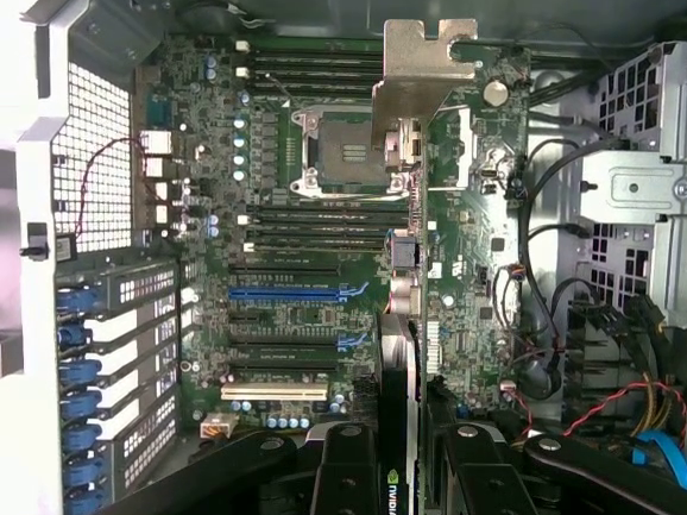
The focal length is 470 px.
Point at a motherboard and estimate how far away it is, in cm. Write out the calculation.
Pixel: (291, 223)
Endpoints: (155, 235), (516, 235)
Size in pixels = 516 − 155 = 361 px
Actual size ≈ 29.3 cm
Depth = focal length × actual size / size in pixels = 470 × 29.3 / 361 = 38.1 cm
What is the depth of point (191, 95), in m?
0.37
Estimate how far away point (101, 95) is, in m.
0.30
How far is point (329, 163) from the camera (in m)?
0.38
